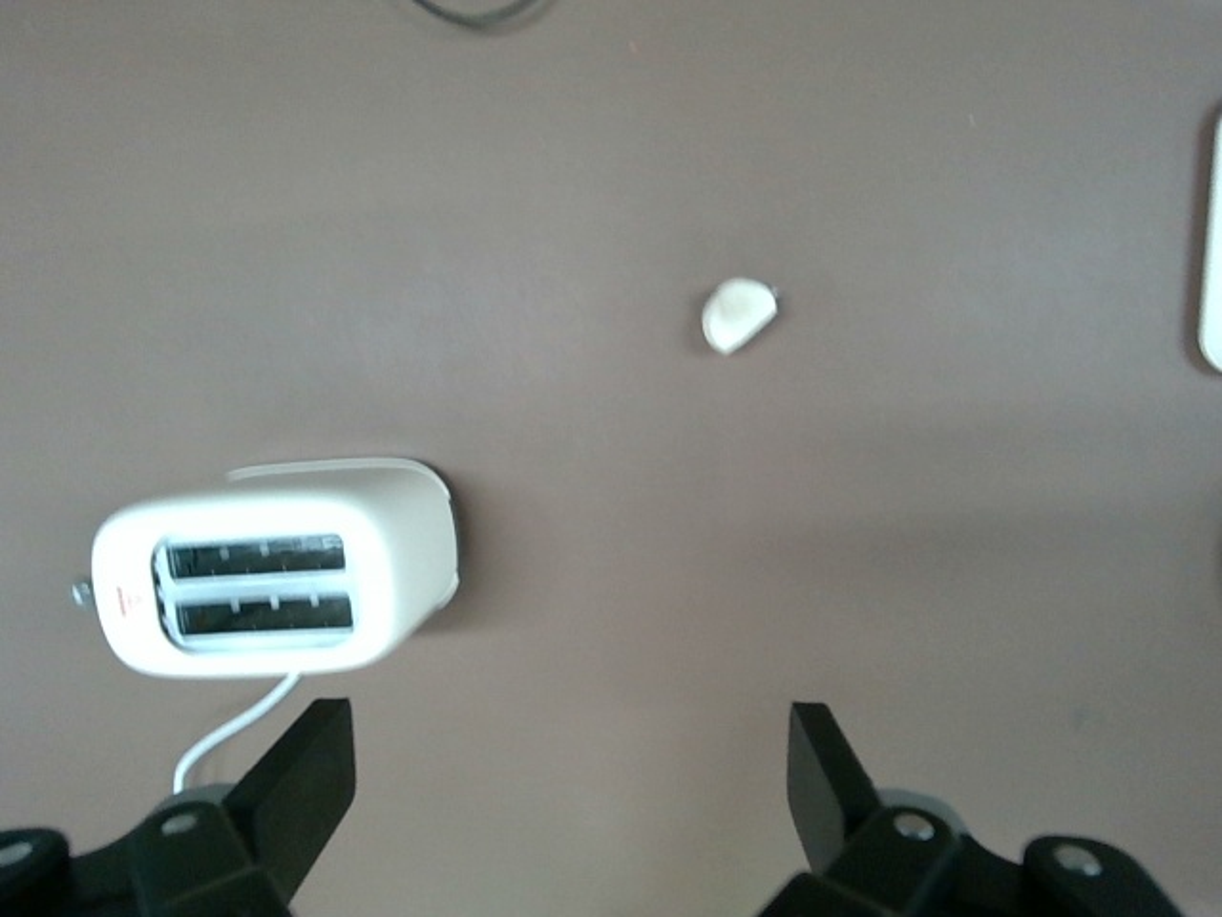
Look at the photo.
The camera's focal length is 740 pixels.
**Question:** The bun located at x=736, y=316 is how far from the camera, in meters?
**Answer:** 0.589

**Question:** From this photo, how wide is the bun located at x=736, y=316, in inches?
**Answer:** 2.5

